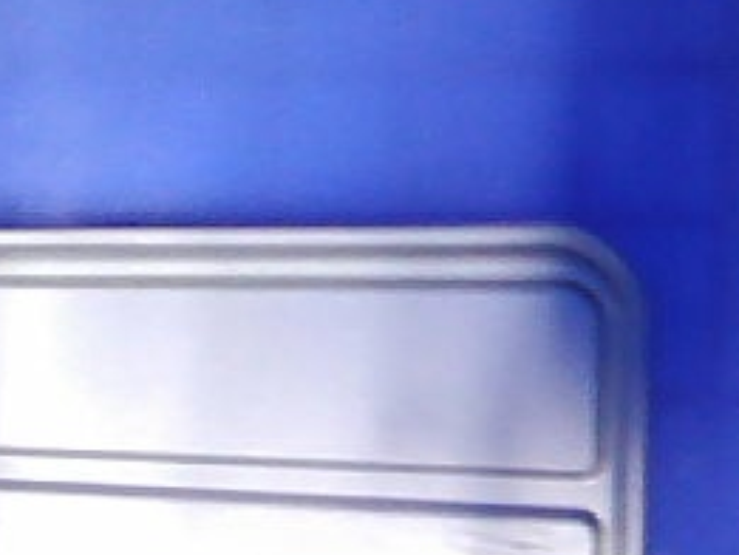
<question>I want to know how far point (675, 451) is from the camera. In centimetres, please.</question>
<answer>Point (675, 451) sits about 25 cm away.</answer>
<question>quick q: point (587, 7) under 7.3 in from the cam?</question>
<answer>No</answer>
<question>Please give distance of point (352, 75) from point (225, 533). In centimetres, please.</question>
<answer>roughly 9 cm</answer>
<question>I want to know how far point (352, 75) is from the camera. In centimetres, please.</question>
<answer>27 cm.</answer>
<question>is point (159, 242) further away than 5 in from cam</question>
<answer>Yes</answer>
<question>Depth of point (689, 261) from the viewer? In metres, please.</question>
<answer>Somewhere near 0.25 m.</answer>
